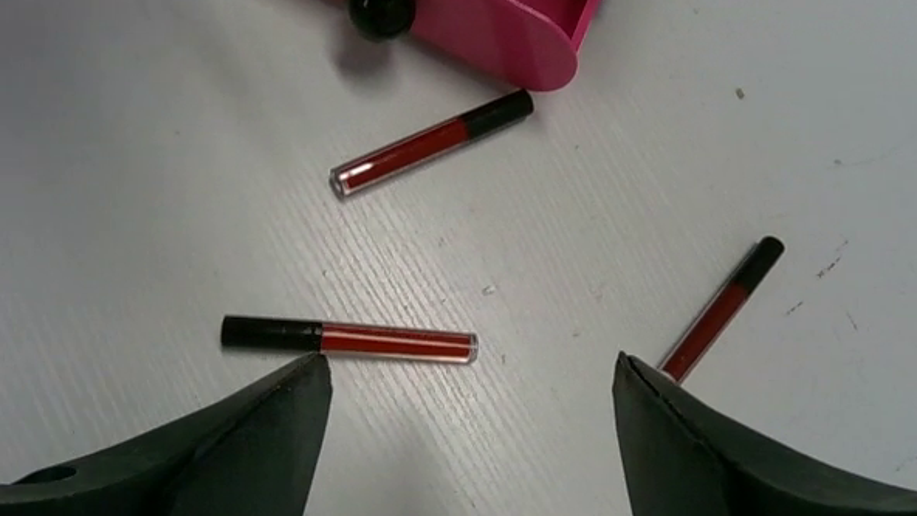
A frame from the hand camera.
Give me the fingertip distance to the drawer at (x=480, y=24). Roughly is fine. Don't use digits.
Eighteen centimetres.

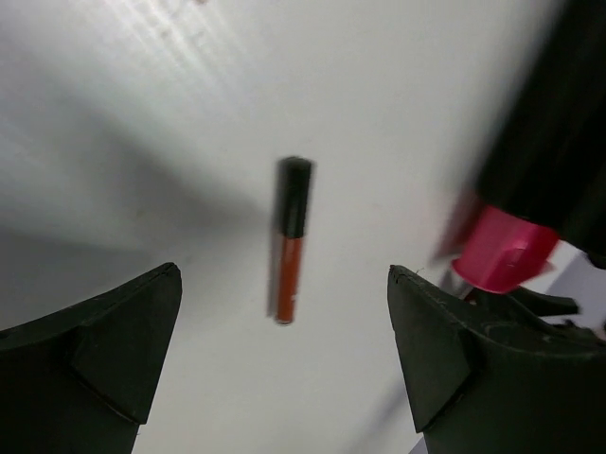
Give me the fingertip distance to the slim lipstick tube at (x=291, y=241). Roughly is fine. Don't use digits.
Four centimetres.

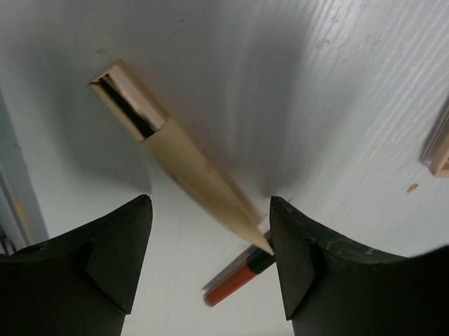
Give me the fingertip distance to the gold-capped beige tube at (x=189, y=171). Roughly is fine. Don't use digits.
Three centimetres.

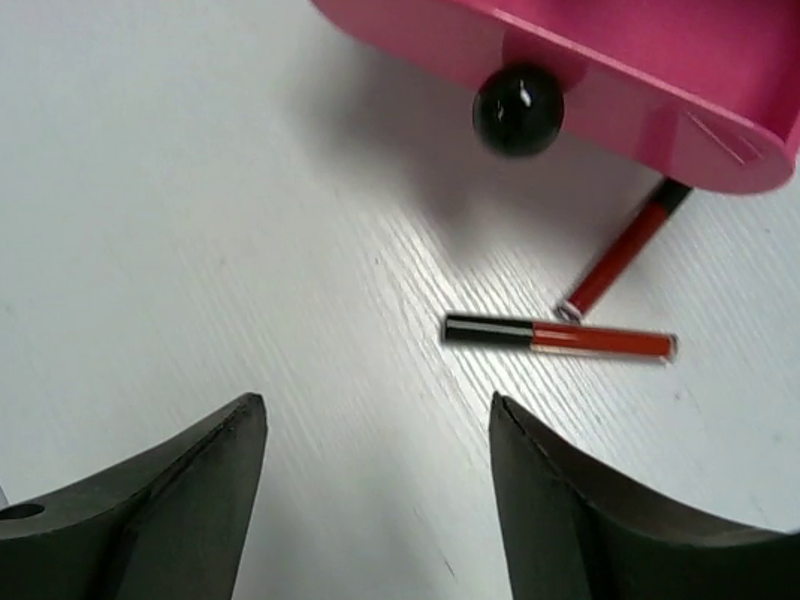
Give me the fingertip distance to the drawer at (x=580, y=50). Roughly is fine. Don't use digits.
Twelve centimetres.

